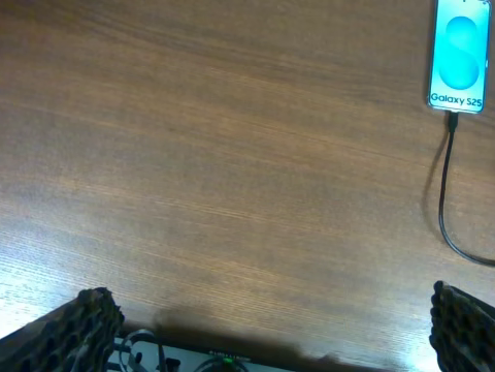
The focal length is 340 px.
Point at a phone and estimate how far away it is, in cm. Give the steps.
Position in the image: (459, 65)
Edges: (433, 52), (488, 57)
Size in pixels = √((488 − 433)² + (57 − 52)²) = 55 px
True size ≈ 7.1 cm
Depth = focal length × true size ÷ size in pixels = 340 × 7.1 ÷ 55 = 43.9 cm
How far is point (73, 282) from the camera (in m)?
0.368
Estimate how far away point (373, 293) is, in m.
0.393
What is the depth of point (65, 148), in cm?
37.6
